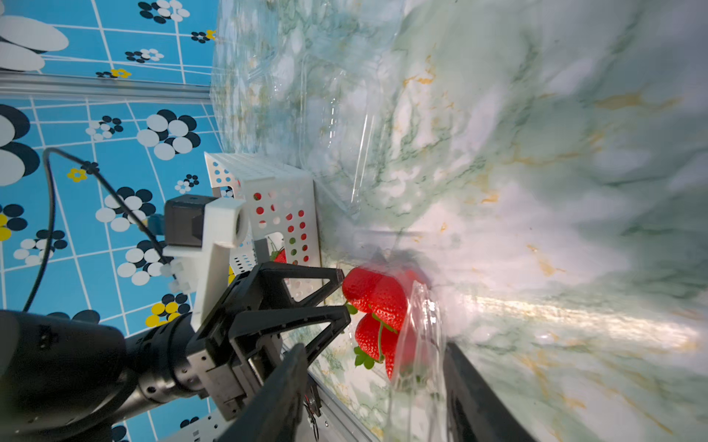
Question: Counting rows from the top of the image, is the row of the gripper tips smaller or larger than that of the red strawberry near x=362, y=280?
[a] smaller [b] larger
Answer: b

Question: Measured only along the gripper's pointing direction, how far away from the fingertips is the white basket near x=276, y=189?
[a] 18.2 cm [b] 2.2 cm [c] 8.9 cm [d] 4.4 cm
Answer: a

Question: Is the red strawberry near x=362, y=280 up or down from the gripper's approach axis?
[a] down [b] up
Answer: a

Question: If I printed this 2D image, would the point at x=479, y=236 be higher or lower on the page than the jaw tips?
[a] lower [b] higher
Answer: b

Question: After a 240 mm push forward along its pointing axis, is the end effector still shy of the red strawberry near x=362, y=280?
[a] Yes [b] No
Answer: b

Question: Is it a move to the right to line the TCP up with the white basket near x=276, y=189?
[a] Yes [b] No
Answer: b

